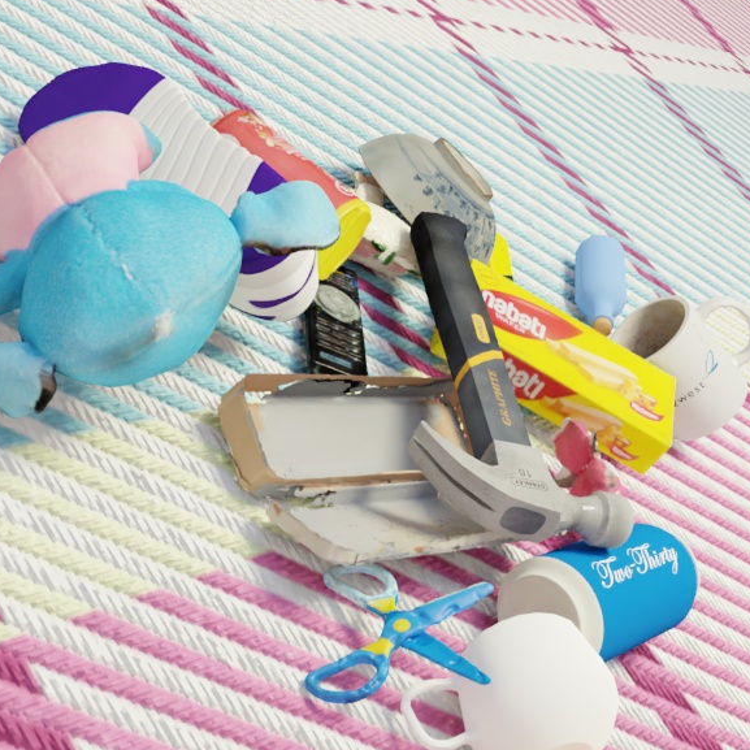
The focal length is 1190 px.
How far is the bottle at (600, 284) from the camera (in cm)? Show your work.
Endpoints: (601, 235), (601, 333)
Physical span ≈ 9.2 cm
Apparent span = 333 − 235 = 98 px
Depth = focal length × physical span ÷ apparent span = 1190 × 9.2 ÷ 98 = 111.7 cm
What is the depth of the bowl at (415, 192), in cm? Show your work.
Endpoints: (384, 135), (489, 260)
Physical span ≈ 13.7 cm
Apparent span = √((489 − 384)² + (260 − 135)²) = 163 px
Depth = focal length × physical span ÷ apparent span = 1190 × 13.7 ÷ 163 = 100.0 cm
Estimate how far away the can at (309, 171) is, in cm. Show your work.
Endpoints: (232, 110), (341, 266)
Physical span ≈ 13.7 cm
Apparent span = √((341 − 232)² + (266 − 110)²) = 190 px
Depth = focal length × physical span ÷ apparent span = 1190 × 13.7 ÷ 190 = 85.8 cm
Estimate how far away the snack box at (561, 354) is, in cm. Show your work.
Endpoints: (471, 269), (674, 391)
Physical span ≈ 18.8 cm
Apparent span = √((674 − 471)² + (391 − 269)²) = 237 px
Depth = focal length × physical span ÷ apparent span = 1190 × 18.8 ÷ 237 = 94.4 cm
